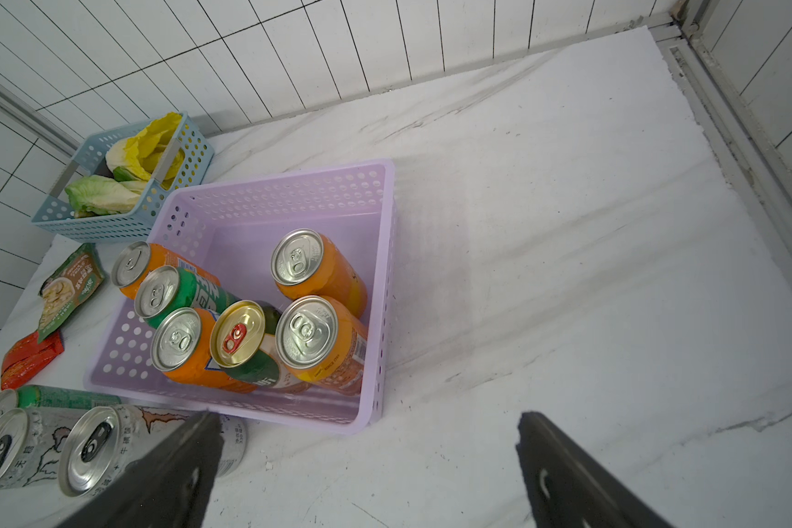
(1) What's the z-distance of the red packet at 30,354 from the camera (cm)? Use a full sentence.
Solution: Along the camera's viewing axis, the red packet at 30,354 is 50.2 centimetres out.
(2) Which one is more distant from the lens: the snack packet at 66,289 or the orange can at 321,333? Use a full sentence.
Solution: As for the snack packet at 66,289 and the orange can at 321,333, the farther away is the snack packet.
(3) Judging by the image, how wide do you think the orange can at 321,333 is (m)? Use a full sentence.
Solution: The true width of the orange can at 321,333 is 0.076 metres.
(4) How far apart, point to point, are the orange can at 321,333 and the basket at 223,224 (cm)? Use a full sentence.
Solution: As the crow flies, the orange can at 321,333 to the basket at 223,224 is 34.2 centimetres.
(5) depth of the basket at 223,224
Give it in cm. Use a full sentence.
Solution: The distance from the camera to the basket at 223,224 is 49.9 centimetres.
